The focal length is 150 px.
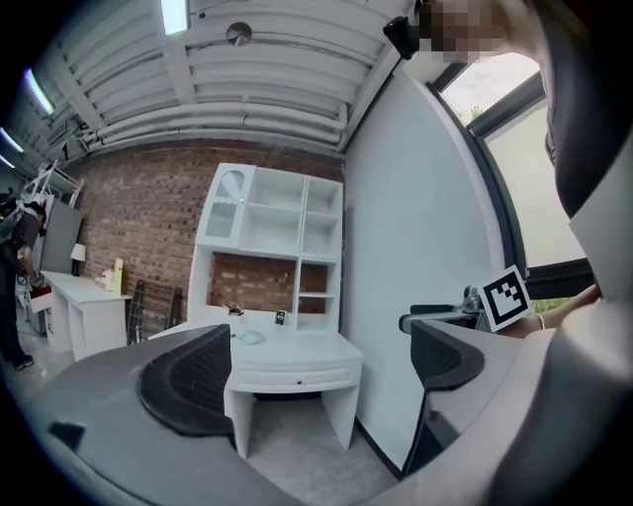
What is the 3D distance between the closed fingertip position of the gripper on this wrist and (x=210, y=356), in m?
0.086

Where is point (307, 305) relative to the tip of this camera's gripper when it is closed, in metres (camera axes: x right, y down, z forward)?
(-0.122, 0.423, 1.139)

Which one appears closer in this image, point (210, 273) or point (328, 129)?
point (210, 273)

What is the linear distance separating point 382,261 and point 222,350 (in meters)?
0.959

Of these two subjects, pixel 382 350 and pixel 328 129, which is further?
pixel 328 129

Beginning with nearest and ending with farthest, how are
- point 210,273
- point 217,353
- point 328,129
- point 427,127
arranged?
point 217,353 → point 427,127 → point 210,273 → point 328,129

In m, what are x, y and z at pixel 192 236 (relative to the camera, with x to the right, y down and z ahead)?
(-1.123, -0.127, 1.079)

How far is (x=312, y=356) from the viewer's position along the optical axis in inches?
23.72

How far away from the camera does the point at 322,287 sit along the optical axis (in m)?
1.315

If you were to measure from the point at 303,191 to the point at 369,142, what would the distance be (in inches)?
31.45

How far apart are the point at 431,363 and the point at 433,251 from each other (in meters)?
0.672

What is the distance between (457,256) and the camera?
0.465 m

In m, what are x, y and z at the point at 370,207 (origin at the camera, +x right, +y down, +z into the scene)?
(0.393, -0.346, 1.116)

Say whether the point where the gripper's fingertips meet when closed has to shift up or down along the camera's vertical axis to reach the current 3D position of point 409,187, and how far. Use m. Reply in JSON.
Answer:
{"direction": "up", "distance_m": 0.415}

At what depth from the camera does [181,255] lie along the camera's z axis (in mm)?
1024

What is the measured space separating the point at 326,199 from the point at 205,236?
1.071m

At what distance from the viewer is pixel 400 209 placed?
80.5 centimetres

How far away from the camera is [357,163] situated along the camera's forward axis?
4.551 ft

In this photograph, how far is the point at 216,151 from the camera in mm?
1259

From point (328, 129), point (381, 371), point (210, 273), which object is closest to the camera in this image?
point (381, 371)

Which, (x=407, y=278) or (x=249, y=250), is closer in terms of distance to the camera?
(x=407, y=278)

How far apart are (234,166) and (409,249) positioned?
51.83 inches

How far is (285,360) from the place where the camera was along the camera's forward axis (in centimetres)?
54.5

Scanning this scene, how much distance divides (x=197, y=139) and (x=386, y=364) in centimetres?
272.9

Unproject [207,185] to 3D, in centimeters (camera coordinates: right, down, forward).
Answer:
(-109.8, -64.1, 118.4)

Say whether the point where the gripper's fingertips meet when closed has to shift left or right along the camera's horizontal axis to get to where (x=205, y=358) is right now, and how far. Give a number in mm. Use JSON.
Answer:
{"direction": "left", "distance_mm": 73}

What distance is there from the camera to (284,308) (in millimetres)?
1192
